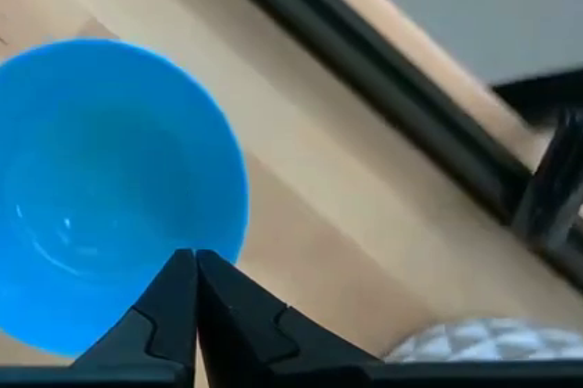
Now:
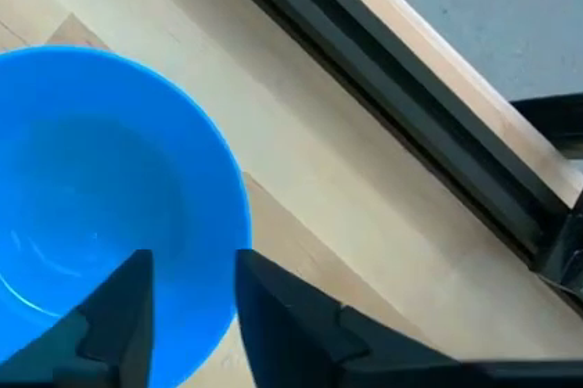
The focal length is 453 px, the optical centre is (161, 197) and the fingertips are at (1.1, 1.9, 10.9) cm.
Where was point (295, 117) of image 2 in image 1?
[289, 100]
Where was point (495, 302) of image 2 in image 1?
[470, 257]
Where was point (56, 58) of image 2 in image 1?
[78, 52]
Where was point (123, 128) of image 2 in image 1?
[139, 109]
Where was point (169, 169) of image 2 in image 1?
[179, 146]
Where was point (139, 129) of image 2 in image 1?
[152, 109]
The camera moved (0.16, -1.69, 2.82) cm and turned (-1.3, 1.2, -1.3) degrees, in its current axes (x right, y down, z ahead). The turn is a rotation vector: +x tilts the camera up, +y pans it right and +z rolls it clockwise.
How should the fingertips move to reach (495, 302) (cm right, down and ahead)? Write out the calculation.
Same point in image 1: (470, 257)
Lens distortion: small
With the camera's turn undone = (470, 257) rotated by (1.3, -1.2, 1.3) degrees = (454, 253)
Parallax in y = 253 - 302 = -49 px
Pixels from centre = 253 - 197 = 56 px
Depth = (focal length * move down - pixels from centre * move ahead) / parallax = (453 * (-1.69) - 56 * 2.82) / (-49) = (-765.57 - 157.92) / (-49) = -923.49 / (-49) = 18.8 cm
Right of the camera: about 14.0 cm
Down from the camera: about 4.4 cm
From the fingertips = (right, down, depth) - fingertips = (14.0, 4.4, 18.8) - (1.1, 1.9, 10.9) = (12.9, 2.5, 7.9) cm
Would the fingertips close on that exact spot? no
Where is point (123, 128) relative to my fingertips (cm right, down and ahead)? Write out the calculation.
Same point in image 1: (139, 109)
Lens distortion: small
With the camera's turn undone = (139, 109) rotated by (1.3, -1.2, 1.3) degrees = (131, 98)
Parallax in y = 98 - 128 = -30 px
Pixels from centre = 98 - 197 = -99 px
Depth = (focal length * move down - pixels from centre * move ahead) / parallax = (453 * (-1.69) - (-99) * 2.82) / (-30) = (-765.57 - (-279.18)) / (-30) = -486.39 / (-30) = 16.2 cm
Right of the camera = (x - centre x) * depth / focal length = (123 - 161) * 16.2 / 453 = -1.4 cm
Down from the camera = (y - centre y) * depth / focal length = (128 - 197) * 16.2 / 453 = -2.5 cm
From the fingertips = (right, down, depth) - fingertips = (-1.4, -2.5, 16.2) - (1.1, 1.9, 10.9) = (-2.5, -4.4, 5.3) cm
Would the fingertips close on that exact spot? no
